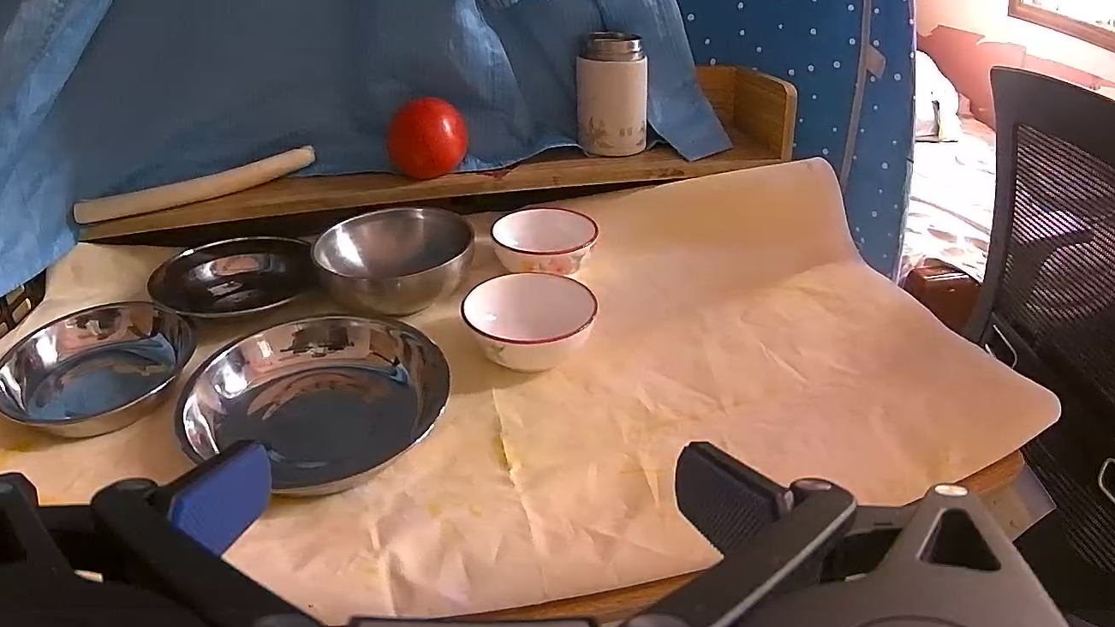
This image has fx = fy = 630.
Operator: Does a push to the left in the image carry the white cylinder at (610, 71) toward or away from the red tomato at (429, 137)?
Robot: Toward
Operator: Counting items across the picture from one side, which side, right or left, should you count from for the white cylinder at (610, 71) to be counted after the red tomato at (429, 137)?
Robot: Left
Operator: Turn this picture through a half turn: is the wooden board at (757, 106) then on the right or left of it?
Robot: Left
